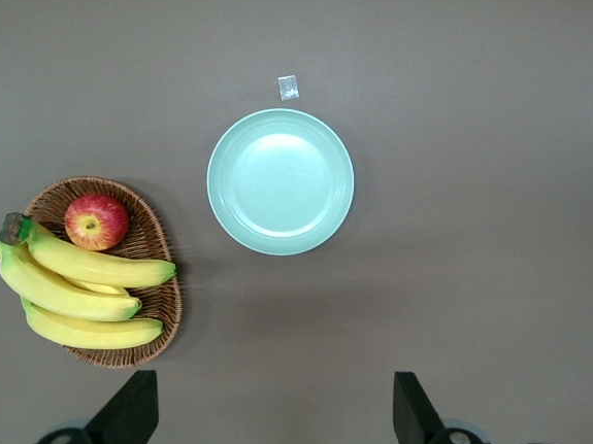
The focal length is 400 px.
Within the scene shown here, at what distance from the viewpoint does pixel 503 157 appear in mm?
548

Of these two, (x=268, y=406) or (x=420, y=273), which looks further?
(x=268, y=406)

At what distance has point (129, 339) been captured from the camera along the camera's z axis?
1.786 feet

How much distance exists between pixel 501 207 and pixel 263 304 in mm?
369

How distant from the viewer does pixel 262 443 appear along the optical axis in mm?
627

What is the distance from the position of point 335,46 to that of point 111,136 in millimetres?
330

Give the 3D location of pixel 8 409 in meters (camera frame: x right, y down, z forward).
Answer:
(-0.455, 0.297, 0.629)

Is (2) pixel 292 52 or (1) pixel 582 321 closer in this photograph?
(2) pixel 292 52

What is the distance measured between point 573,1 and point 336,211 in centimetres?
41.0

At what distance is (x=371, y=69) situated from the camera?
1.757ft

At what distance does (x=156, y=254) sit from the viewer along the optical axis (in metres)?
0.563

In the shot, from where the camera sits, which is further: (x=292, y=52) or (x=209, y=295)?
(x=209, y=295)

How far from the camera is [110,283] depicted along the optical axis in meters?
0.525

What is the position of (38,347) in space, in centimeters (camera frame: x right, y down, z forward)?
(-39.6, 19.4, 61.1)

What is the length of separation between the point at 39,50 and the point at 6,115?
0.332 feet

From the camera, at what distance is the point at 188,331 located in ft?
1.969

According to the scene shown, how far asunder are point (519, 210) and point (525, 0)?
0.276 m

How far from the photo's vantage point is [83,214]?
506mm

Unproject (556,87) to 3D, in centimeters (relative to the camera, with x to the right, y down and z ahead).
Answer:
(35.0, -18.2, 53.2)

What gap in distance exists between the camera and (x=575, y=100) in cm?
53.4

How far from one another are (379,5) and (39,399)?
0.768 meters
